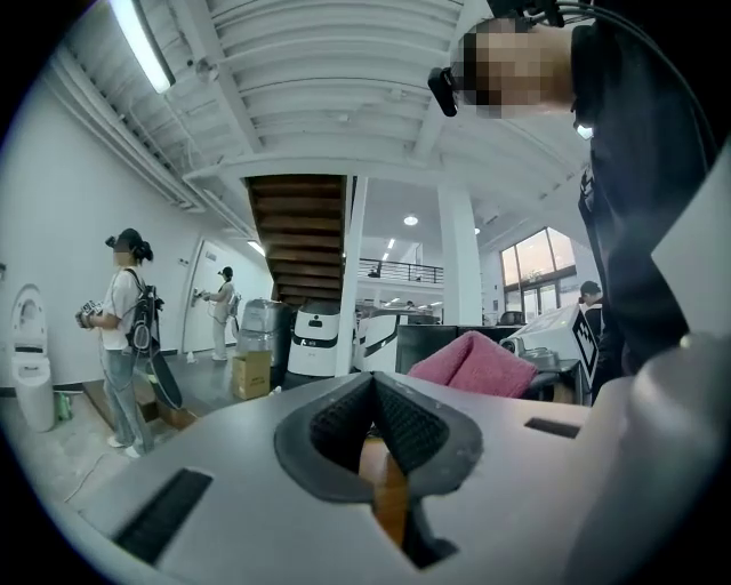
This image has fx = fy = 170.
(1) Which sits closer to the camera, point (250, 207) or point (240, 254), in this frame?
Solution: Point (250, 207) is nearer.
(2) Which one's nearer, point (393, 314) or point (234, 239)?
Solution: Point (393, 314) is closer.
(3) What is the depth value of point (289, 283)?
Solution: Roughly 2.98 meters.
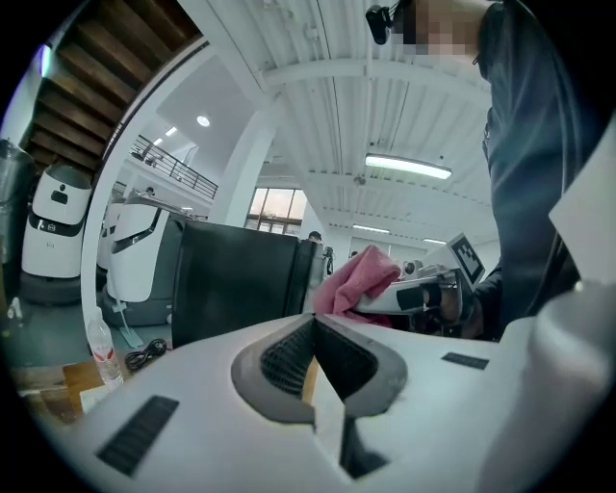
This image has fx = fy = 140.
(4) Which sits closer to the camera, point (374, 128) or point (316, 155), in this frame?
Solution: Point (374, 128) is nearer.
(5) Which one's nearer, point (357, 125) or point (260, 136)?
Solution: Point (260, 136) is closer.
(6) What is the depth value of point (347, 153)?
Solution: Roughly 2.12 meters.
